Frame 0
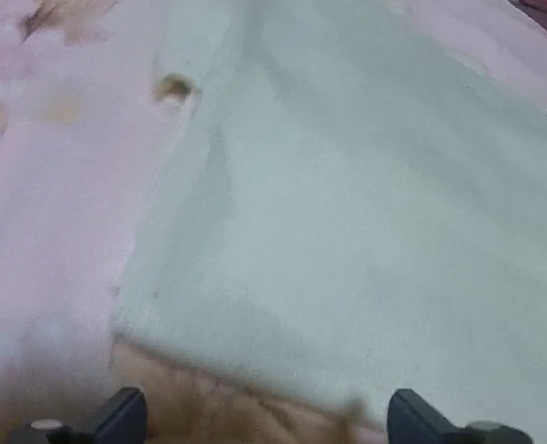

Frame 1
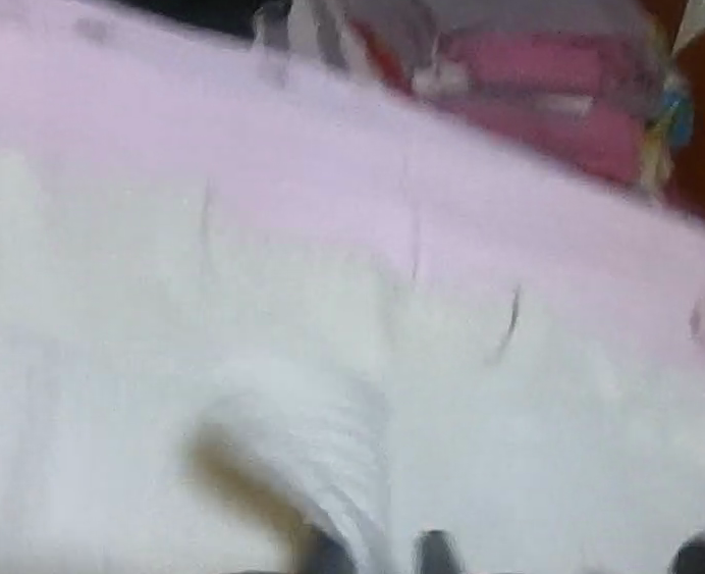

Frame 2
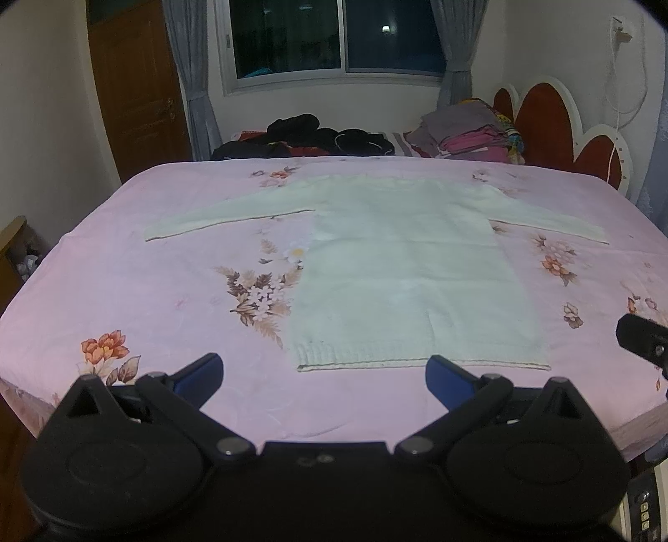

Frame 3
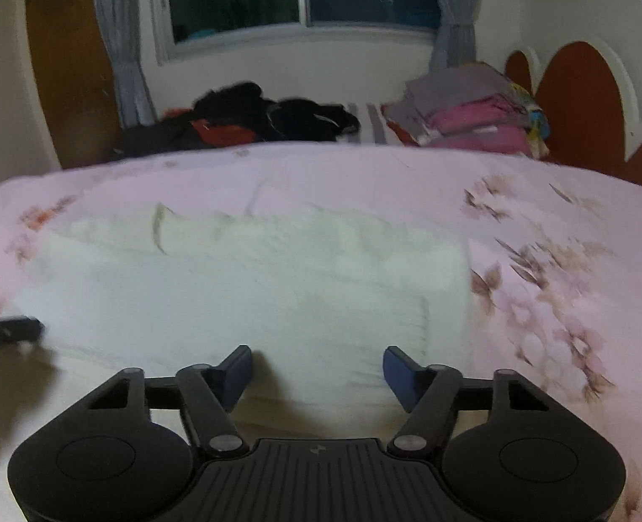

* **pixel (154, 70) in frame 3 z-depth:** 148.3 cm.
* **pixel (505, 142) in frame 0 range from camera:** 35.7 cm.
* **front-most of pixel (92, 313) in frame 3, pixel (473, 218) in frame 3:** Pixel (92, 313) in frame 3.
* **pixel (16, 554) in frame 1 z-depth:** 14.4 cm.
